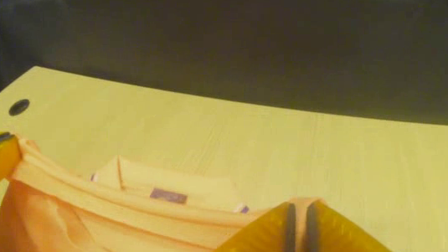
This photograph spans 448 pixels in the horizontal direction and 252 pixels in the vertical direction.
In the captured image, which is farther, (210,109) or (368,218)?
(210,109)

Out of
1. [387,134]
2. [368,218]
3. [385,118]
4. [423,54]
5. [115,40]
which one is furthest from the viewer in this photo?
[115,40]

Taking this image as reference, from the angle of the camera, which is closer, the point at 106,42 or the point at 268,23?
the point at 268,23

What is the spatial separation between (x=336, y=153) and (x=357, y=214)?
0.091 m

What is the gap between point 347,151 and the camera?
0.289 meters

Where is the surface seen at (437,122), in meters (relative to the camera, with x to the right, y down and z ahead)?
(0.310, 0.006, 0.305)

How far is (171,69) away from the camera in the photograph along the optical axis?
39.1 cm

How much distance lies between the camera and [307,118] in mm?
340

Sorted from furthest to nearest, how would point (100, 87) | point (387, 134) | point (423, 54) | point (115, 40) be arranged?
point (100, 87) > point (115, 40) > point (387, 134) > point (423, 54)

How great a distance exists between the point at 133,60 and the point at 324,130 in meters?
0.314

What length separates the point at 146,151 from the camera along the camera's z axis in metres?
0.320

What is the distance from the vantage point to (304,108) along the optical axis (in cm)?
36.3

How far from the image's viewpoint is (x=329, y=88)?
1.078ft

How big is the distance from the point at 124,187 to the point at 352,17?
13.07 inches

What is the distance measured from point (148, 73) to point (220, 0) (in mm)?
181

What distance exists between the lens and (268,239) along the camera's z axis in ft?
0.374

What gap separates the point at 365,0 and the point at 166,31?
0.264 metres

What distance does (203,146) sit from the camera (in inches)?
12.60

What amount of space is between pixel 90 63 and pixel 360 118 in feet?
1.542

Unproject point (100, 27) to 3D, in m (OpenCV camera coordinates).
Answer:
(-0.218, -0.168, 0.387)

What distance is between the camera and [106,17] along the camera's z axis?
370mm

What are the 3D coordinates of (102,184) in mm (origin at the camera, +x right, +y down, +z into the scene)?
(-138, 75, 271)

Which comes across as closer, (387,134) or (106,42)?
(387,134)
